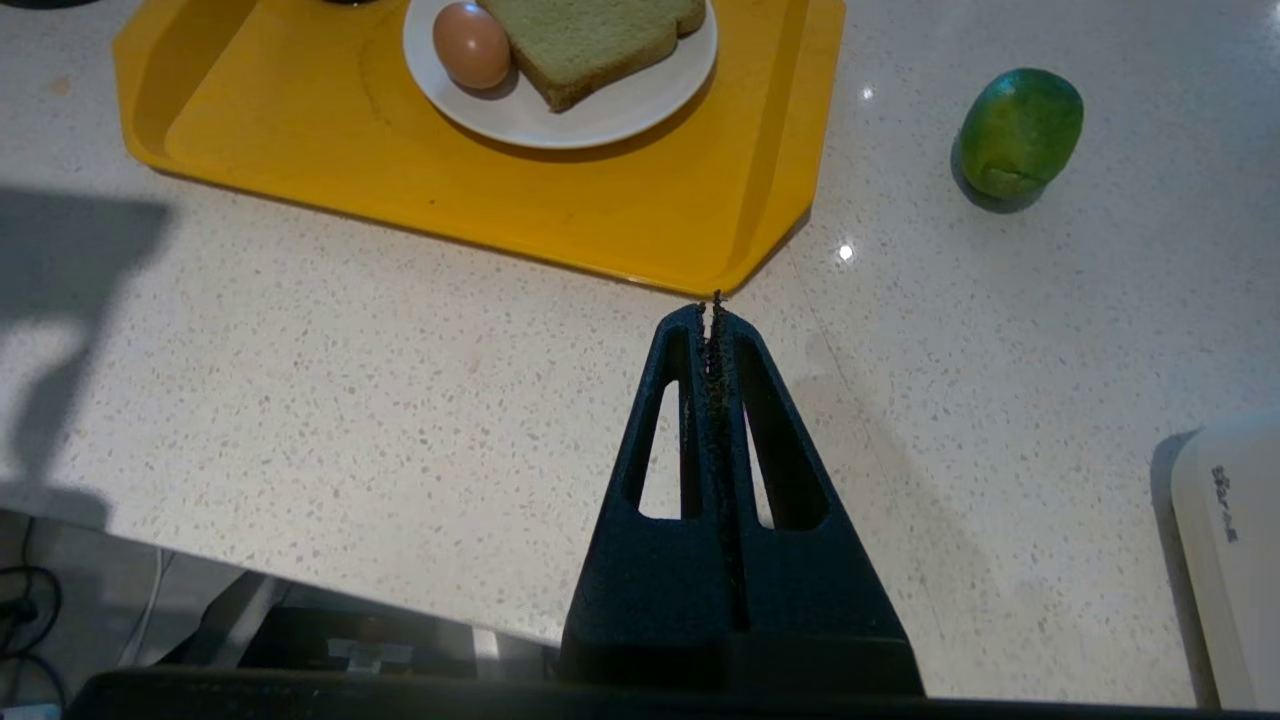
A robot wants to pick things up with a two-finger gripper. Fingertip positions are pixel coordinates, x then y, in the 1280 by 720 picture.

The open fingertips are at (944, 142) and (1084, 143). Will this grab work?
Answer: Yes

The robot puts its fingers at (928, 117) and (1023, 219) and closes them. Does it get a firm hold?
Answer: No

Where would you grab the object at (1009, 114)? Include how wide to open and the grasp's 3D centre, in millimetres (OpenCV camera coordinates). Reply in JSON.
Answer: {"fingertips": [[952, 103], [1077, 181]], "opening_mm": 84, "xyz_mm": [217, -129, 374]}

